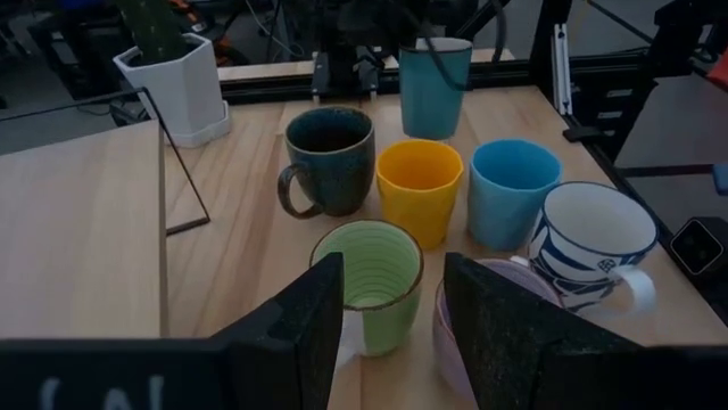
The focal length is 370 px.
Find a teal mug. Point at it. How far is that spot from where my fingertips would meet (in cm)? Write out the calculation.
Where the fingertips would meet: at (400, 273), depth ≈ 11.0 cm
Teal mug: at (432, 84), depth ≈ 45.5 cm
Ahead = object depth − fingertip depth = 45.5 − 11.0 = 34.5 cm
Right of the fingertips ≈ 7.2 cm
Down from the fingertips ≈ -17.2 cm
Straight-line distance = √(ahead² + right² + down²) = √(34.5² + 7.2² + (-17.2)²) = 39.2 cm
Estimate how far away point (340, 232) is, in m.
0.304
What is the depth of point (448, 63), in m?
0.437
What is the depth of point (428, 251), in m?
0.417
